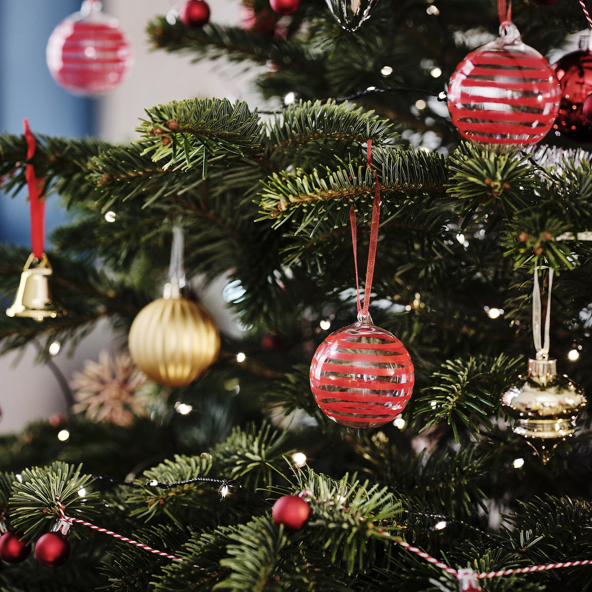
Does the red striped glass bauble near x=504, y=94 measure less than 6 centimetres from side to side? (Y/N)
N
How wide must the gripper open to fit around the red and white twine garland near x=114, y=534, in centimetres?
about 0.3 centimetres
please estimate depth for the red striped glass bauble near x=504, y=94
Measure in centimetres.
about 57.1 centimetres
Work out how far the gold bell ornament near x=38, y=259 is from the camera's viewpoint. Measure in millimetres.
about 787 millimetres
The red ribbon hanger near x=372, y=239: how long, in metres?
about 0.113 metres
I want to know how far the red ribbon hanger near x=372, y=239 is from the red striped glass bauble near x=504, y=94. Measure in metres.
about 0.120 metres
